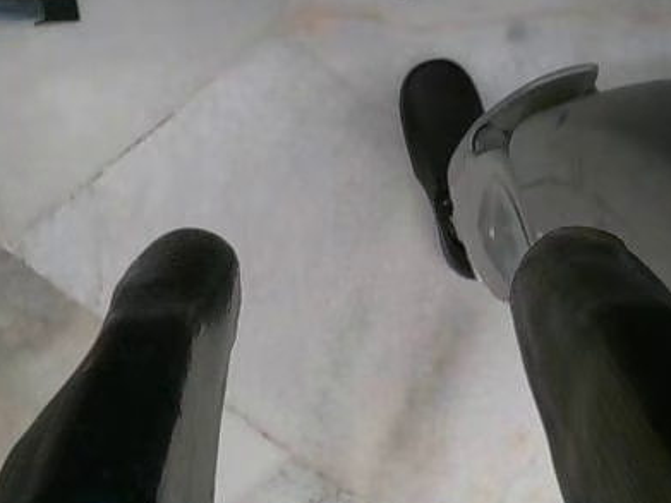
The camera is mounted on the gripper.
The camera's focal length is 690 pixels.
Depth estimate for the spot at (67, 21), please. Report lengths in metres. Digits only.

0.576

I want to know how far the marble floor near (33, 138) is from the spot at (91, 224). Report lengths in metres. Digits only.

0.090

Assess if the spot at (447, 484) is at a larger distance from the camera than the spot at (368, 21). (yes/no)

Yes.

